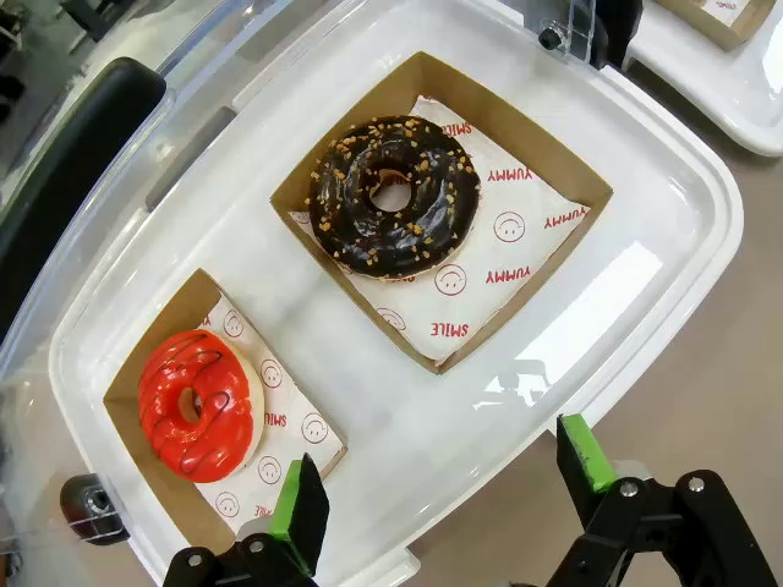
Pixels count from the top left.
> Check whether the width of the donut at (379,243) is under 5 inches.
Yes
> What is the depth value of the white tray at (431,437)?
9.2 inches
